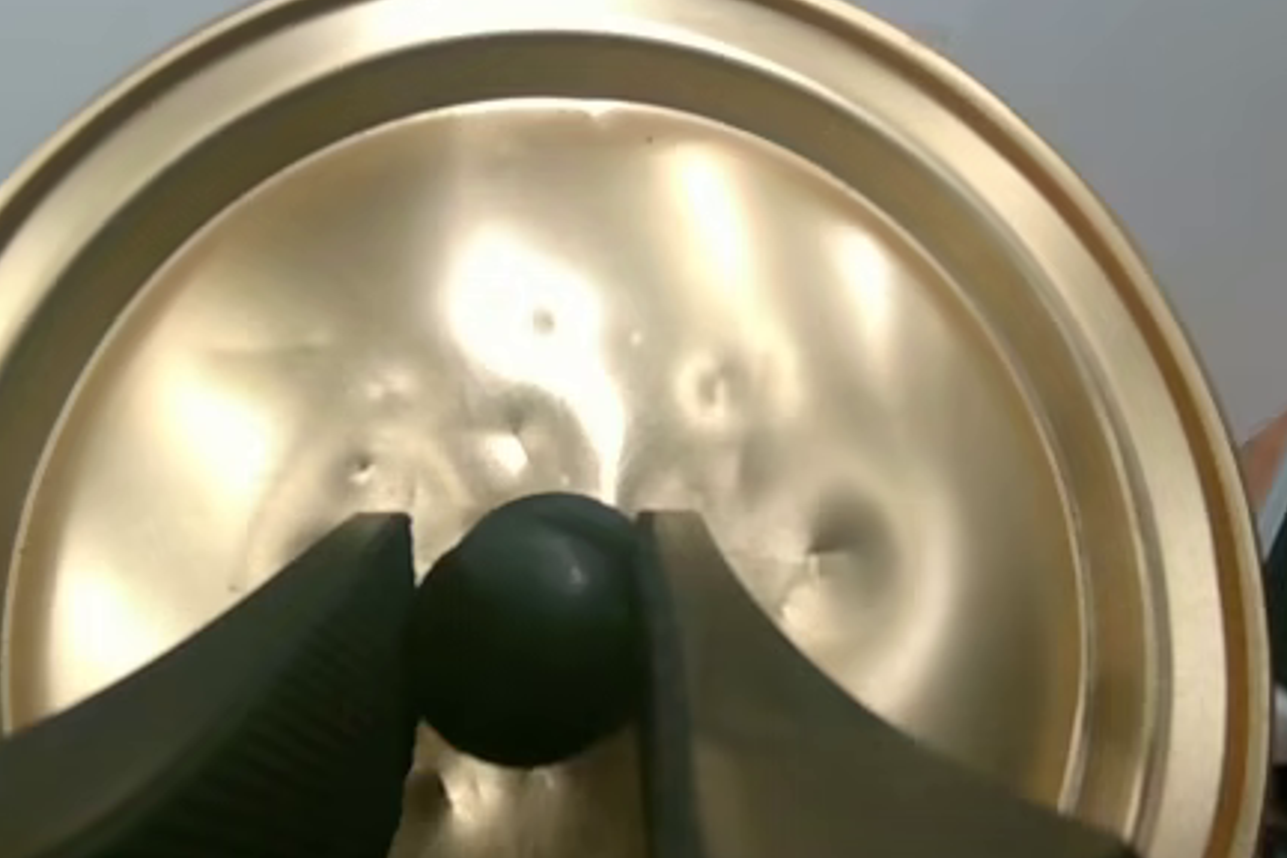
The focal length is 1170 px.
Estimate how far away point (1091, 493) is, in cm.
14.0
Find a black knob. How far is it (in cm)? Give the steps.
Position in the image: (531, 633)
Opposite edges: (527, 499), (527, 767)
Span in the image = 767 − 499 = 268 px
Real span ≈ 2.7 cm
Distance = focal length × real span / span in the image = 1170 × 2.7 / 268 = 11.8 cm
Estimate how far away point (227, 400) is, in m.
0.149
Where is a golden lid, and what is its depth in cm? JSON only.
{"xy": [573, 278], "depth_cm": 15.1}
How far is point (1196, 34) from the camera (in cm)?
51.3
